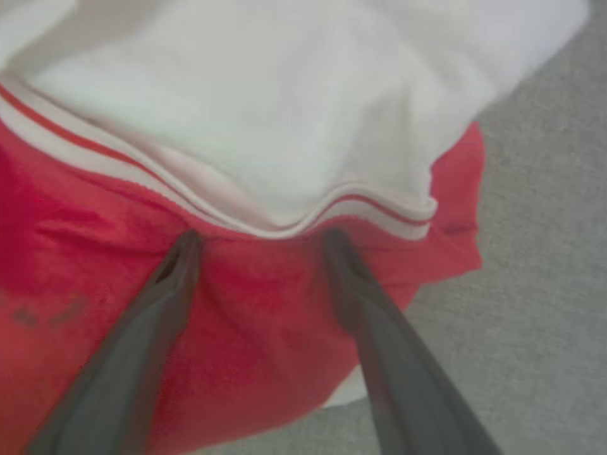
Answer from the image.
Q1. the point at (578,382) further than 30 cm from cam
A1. No.

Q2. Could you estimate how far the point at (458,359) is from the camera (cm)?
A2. 12.2

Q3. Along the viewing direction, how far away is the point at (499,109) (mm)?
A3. 115

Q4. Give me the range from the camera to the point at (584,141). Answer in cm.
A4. 11.9

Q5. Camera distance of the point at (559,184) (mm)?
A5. 119

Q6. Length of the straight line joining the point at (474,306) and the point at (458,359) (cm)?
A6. 2.2

